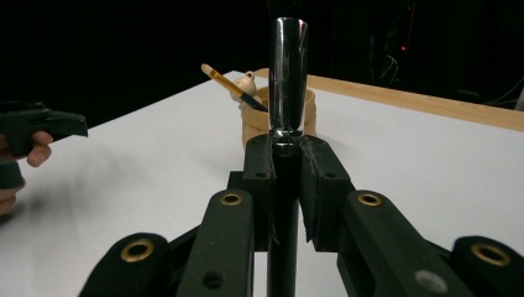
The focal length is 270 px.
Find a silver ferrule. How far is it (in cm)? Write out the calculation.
Pixel: (288, 57)
Opposite edges: (284, 150), (290, 18)
Size in pixels = sqrt((290 - 284)^2 + (150 - 18)^2) = 132 px
Physical size: about 4.1 cm
Distance from the camera = focal length * physical size / size in pixels = 270 * 4.1 / 132 = 8.4 cm
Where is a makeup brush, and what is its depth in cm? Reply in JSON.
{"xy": [257, 104], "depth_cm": 25.8}
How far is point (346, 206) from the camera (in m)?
0.069
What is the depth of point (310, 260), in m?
0.202
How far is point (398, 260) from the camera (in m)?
0.048
